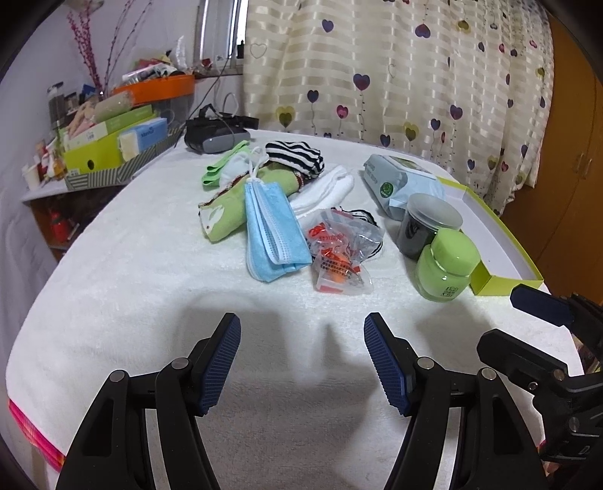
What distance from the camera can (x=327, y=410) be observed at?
126 mm

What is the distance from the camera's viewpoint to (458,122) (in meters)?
0.681

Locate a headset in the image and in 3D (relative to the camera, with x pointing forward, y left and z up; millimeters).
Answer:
(215, 136), at (408, 176, 246)

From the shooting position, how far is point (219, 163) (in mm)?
319

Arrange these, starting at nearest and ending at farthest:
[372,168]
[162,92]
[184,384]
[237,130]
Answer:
[184,384], [372,168], [237,130], [162,92]

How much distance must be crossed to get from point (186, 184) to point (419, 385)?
37.7 cm

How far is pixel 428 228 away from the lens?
0.696ft

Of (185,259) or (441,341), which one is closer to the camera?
(441,341)

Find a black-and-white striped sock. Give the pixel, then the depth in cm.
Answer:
(297, 156), 21.4 cm

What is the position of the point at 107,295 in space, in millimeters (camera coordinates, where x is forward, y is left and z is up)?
(163, 185, -38)

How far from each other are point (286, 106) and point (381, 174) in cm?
50.0

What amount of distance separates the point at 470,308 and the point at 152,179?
50.8cm

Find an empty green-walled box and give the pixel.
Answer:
(501,284)

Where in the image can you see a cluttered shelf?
(112,143)

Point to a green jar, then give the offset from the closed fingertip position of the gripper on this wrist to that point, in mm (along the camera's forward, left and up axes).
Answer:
(447, 264), offset (45, -129, 28)

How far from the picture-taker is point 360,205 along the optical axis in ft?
1.056

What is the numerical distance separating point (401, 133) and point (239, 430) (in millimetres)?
934

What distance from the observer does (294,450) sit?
104 millimetres

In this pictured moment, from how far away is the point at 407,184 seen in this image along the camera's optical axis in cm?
26.4

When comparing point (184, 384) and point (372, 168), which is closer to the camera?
point (184, 384)

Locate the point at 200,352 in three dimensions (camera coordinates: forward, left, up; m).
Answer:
(0.082, 0.041, -0.039)

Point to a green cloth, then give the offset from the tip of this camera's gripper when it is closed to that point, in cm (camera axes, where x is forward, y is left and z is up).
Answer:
(233, 202), offset (9.0, 6.7, 8.8)

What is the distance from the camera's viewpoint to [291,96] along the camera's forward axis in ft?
2.000
